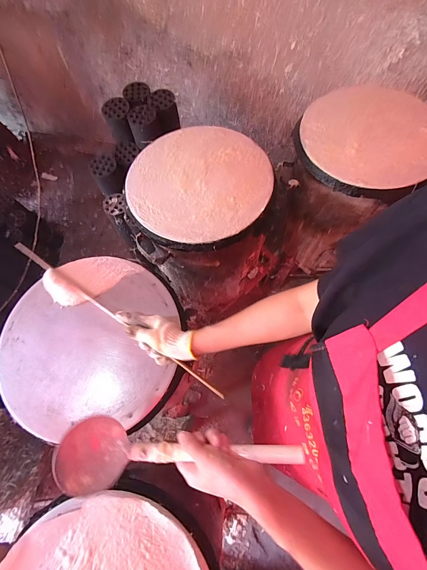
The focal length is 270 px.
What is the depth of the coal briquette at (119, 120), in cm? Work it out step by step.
Opposite edges: (114, 97), (120, 143)
Real size ≈ 16.8 cm
Size in pixels = √((120 − 114)² + (143 − 97)²) = 46 px
Distance = focal length × real size / size in pixels = 270 × 16.8 / 46 = 98.6 cm
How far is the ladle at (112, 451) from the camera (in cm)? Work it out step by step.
Opposite edges: (55, 483), (300, 447)
Real size ≈ 32.7 cm
Size in pixels = √((300 − 55)² + (483 − 447)²) = 248 px
Distance = focal length × real size / size in pixels = 270 × 32.7 / 248 = 35.6 cm
